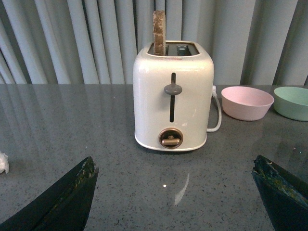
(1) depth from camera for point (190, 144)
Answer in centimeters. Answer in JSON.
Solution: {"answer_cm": 31.9}
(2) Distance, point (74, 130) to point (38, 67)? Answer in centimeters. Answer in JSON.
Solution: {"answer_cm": 37.1}
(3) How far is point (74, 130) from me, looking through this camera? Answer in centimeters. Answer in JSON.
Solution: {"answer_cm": 40.9}
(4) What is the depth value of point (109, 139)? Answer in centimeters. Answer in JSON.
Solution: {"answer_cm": 38.2}
